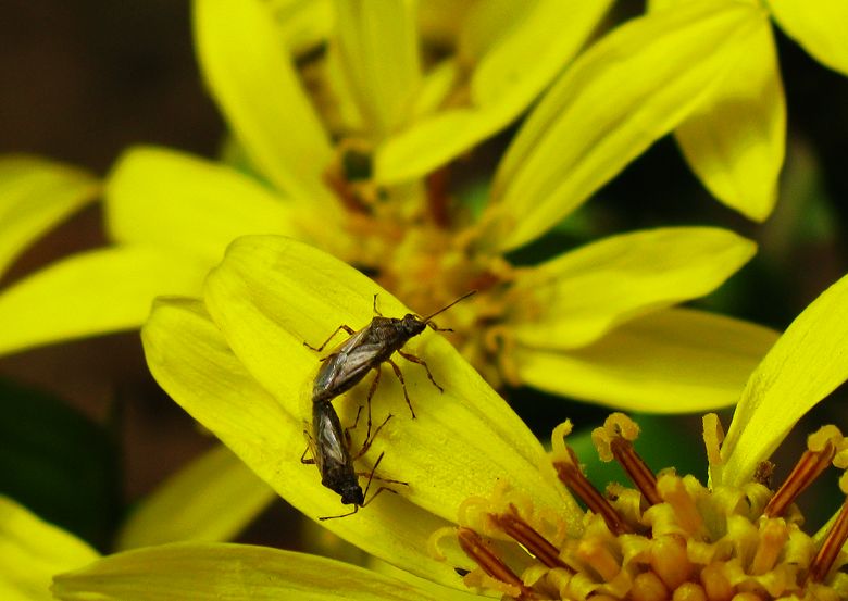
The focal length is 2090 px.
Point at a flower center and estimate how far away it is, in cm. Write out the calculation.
Location: (425, 254)
Edge pixels: (338, 148), (516, 378)
Apparent span = √((516 − 338)² + (378 − 148)²) = 291 px
Real span ≈ 1.3 cm
Depth = focal length × real span ÷ apparent span = 2090 × 1.3 ÷ 291 = 9.3 cm
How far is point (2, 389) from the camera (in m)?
0.09
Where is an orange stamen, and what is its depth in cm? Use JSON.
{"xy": [588, 493], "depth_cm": 7.9}
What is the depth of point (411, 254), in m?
0.10
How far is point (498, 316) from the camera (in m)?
0.09
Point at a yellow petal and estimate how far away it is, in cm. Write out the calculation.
Location: (336, 295)
Edge pixels: (225, 262), (558, 506)
Apparent span = √((558 − 225)² + (506 − 262)²) = 413 px
Real span ≈ 1.6 cm
Depth = focal length × real span ÷ apparent span = 2090 × 1.6 ÷ 413 = 8.1 cm
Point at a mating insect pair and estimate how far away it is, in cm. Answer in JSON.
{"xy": [347, 377], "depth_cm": 7.8}
